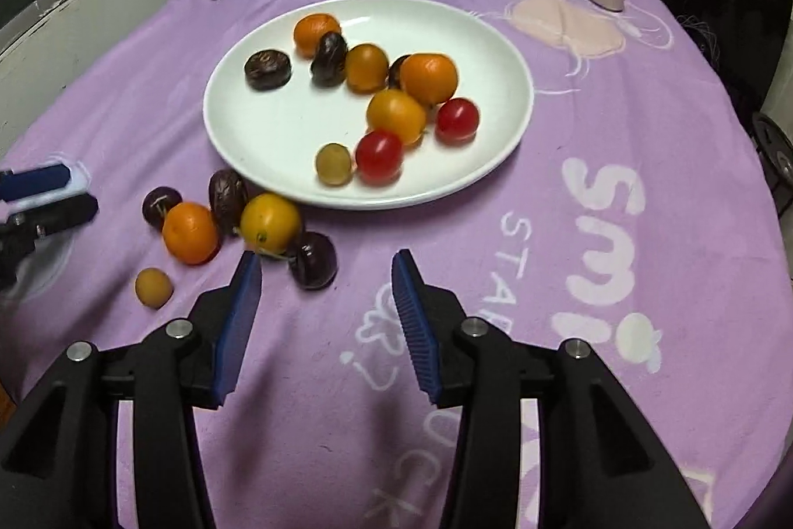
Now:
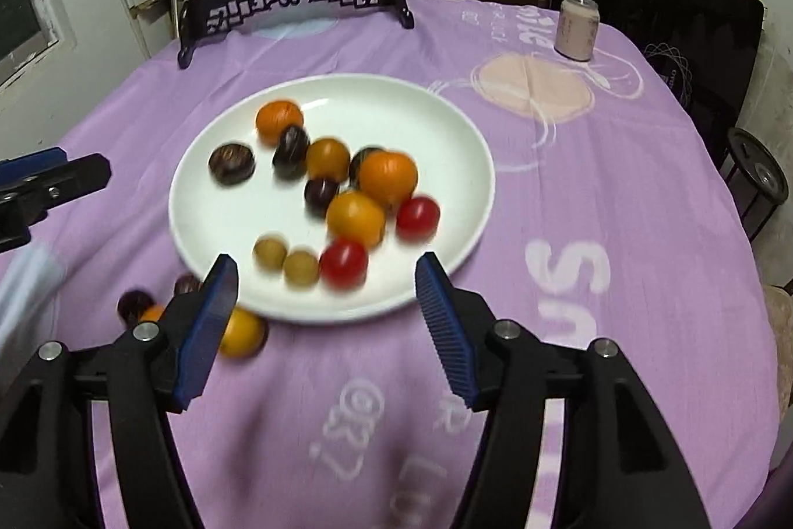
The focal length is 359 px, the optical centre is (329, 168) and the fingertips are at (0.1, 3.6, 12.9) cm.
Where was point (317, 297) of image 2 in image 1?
[353, 190]
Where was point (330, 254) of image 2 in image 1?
[369, 143]
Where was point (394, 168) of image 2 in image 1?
[436, 68]
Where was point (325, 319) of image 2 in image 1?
[362, 206]
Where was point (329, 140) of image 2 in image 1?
[369, 45]
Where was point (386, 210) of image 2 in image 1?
[427, 108]
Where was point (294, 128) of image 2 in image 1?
[334, 34]
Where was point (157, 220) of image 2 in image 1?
[189, 124]
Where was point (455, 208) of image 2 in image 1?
[495, 115]
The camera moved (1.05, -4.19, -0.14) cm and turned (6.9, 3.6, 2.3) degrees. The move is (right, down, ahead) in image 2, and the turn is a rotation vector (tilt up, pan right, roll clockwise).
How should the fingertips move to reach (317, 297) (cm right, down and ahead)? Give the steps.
In image 1: (353, 190)
Lens distortion: too large to triangulate
Depth by eye: about 22.1 cm
Right of the camera: about -0.8 cm
Down from the camera: about 8.3 cm
From the fingertips = (right, down, depth) - fingertips = (-0.8, 8.3, 22.1) - (0.1, 3.6, 12.9) = (-0.9, 4.7, 9.2) cm
Would the fingertips close on that exact spot? no
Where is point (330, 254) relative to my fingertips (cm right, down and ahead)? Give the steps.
In image 1: (369, 143)
Lens distortion: small
Corrected for the turn = (369, 143) rotated by (-6.9, -3.6, -2.3) degrees = (346, 185)
Disparity in y = 185 - 254 = -69 px
Pixels from centre = 185 - 168 = 17 px
Depth = (focal length * move down - pixels from centre * move ahead) / disparity = (359 * (-4.19) - 17 * (-0.14)) / (-69) = (-1504.21 - (-2.38)) / (-69) = -1501.83 / (-69) = 21.8 cm
Right of the camera = (x - centre x) * depth / focal length = (330 - 329) * 21.8 / 359 = 0.1 cm
Down from the camera = (y - centre y) * depth / focal length = (254 - 168) * 21.8 / 359 = 5.2 cm
From the fingertips = (right, down, depth) - fingertips = (0.1, 5.2, 21.8) - (0.1, 3.6, 12.9) = (0.0, 1.6, 8.9) cm
Would the fingertips close on that exact spot? no
